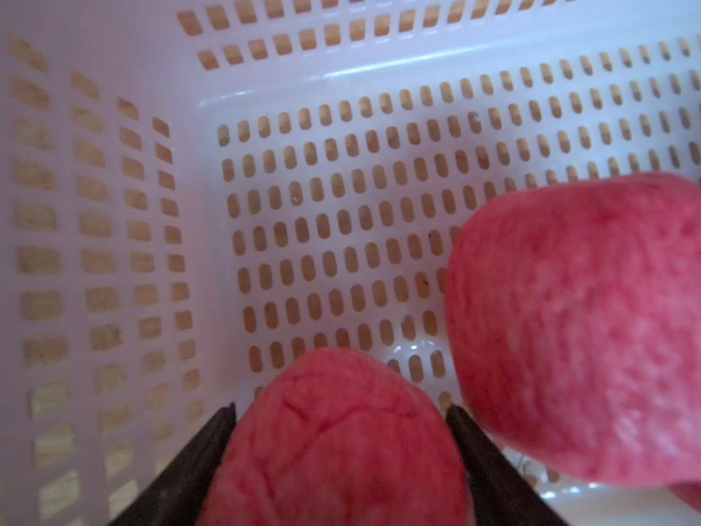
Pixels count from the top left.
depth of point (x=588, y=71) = 139mm
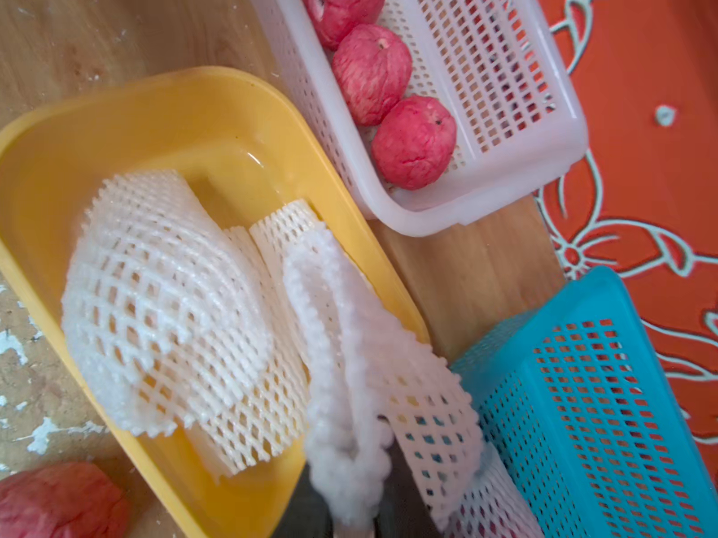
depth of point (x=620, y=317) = 260mm
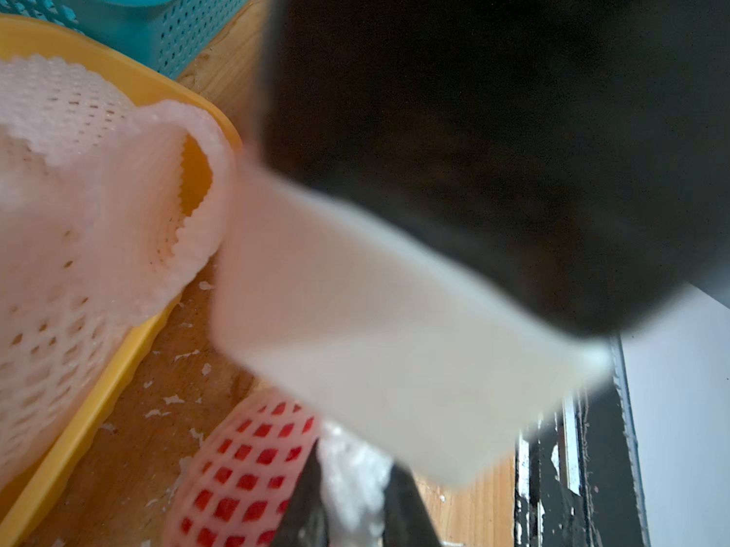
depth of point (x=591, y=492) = 264mm
